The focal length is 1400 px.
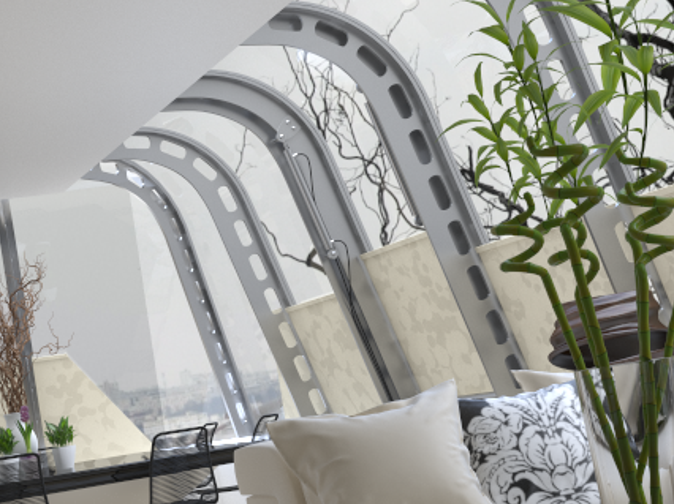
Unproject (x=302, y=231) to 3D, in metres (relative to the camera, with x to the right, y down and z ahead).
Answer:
(-0.25, -0.15, 10.61)

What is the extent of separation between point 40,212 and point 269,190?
2.57 metres

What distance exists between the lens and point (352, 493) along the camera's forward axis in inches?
156

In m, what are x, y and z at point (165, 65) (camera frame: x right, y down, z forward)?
(-0.94, -1.02, 7.80)

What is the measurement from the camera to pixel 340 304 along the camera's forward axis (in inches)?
386

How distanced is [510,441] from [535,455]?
3.5 inches

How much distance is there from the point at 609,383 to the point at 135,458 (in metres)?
7.01

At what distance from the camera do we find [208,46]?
24.7 feet

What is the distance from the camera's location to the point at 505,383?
8.47 metres

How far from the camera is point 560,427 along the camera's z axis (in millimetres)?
4221

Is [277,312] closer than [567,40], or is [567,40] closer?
[567,40]

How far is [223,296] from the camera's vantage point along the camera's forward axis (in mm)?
12493

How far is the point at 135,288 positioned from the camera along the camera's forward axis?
41.7 feet

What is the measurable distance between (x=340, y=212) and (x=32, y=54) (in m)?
3.14

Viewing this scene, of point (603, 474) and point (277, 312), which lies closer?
point (603, 474)

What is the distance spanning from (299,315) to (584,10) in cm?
831

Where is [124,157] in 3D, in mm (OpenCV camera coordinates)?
(-1639, -726, 10956)

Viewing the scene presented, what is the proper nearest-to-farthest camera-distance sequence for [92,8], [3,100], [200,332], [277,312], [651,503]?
[651,503] < [92,8] < [3,100] < [277,312] < [200,332]

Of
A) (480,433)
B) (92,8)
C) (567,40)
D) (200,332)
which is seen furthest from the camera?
(200,332)

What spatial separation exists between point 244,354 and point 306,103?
11.9 ft

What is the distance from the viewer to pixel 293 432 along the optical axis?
4.19m

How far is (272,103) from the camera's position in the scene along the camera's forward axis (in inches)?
384

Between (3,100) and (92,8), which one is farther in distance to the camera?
(3,100)
